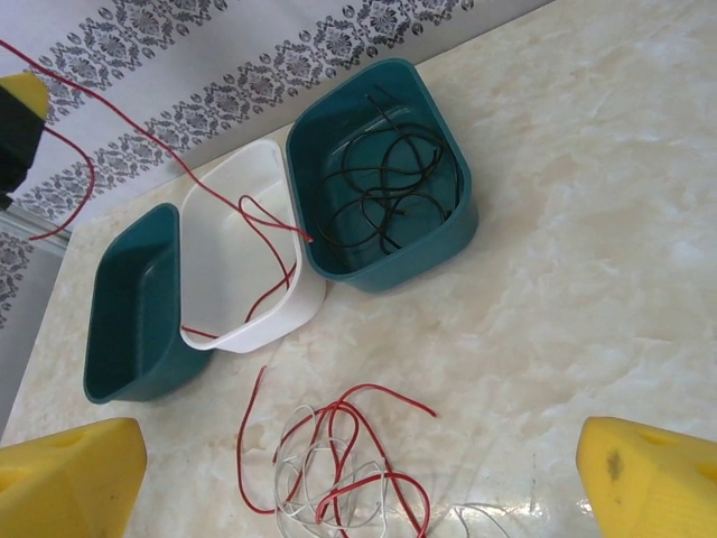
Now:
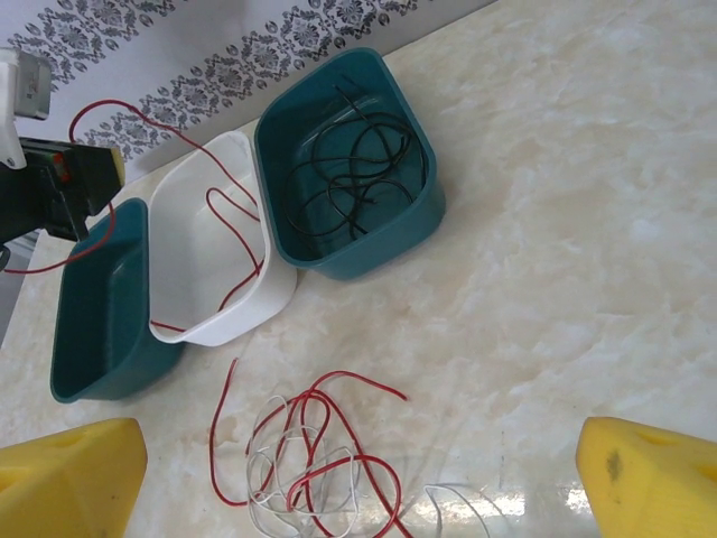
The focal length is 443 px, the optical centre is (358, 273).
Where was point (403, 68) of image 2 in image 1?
[436, 78]
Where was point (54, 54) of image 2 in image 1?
[93, 62]
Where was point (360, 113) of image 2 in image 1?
[391, 123]
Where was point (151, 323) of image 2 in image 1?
[182, 328]
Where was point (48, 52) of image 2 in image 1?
[88, 60]
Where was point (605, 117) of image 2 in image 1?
[646, 134]
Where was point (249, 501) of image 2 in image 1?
[276, 510]
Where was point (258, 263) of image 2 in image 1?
[287, 272]
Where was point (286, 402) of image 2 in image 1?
[313, 413]
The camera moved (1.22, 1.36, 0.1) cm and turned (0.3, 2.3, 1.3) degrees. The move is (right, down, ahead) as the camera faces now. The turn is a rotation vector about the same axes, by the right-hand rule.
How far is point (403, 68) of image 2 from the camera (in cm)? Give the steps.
Match in image 1: (436, 78)
Lens distortion: small
With the camera's turn undone = (436, 78) rotated by (-0.3, -2.3, -1.3) degrees = (413, 80)
Disparity in y = 80 - 68 = 12 px
Pixels from centre = 80 - 273 = -193 px
Depth = (focal length · move down - pixels from centre · move ahead) / disparity = (443 · 1.36 - (-193) · 0.1) / 12 = (602.48 - (-19.3)) / 12 = 621.78 / 12 = 51.8 cm
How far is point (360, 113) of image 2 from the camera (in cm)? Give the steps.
Match in image 1: (391, 123)
Lens distortion: small
With the camera's turn undone = (391, 123) rotated by (-0.3, -2.3, -1.3) degrees = (370, 125)
Disparity in y = 125 - 113 = 12 px
Pixels from centre = 125 - 273 = -148 px
Depth = (focal length · move down - pixels from centre · move ahead) / disparity = (443 · 1.36 - (-148) · 0.1) / 12 = (602.48 - (-14.8)) / 12 = 617.28 / 12 = 51.4 cm
